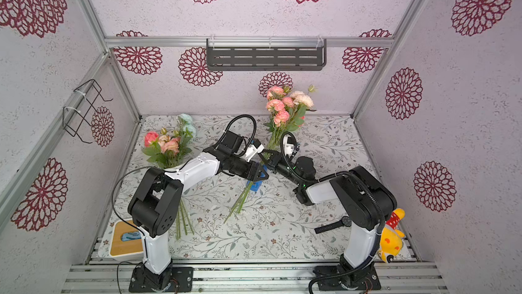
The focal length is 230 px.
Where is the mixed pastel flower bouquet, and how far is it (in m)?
(167, 149), 1.009 m
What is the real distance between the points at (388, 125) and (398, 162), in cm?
17.1
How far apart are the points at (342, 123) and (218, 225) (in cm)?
81.4
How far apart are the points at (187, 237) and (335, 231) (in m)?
0.549
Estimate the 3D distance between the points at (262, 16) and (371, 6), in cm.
41.0
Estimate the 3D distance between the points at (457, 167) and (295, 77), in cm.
68.1
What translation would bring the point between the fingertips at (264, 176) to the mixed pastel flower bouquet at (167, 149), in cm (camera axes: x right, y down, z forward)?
-41.0, -9.6, 14.4
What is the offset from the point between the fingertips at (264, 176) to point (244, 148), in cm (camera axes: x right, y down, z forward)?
-7.8, -10.9, -4.9
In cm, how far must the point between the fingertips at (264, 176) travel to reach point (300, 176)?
15.6
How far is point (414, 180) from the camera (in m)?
0.882
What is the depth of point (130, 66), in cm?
104.9
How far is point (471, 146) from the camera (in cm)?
66.5
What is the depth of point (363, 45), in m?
0.975
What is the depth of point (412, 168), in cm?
88.6
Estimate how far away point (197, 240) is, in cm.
84.0
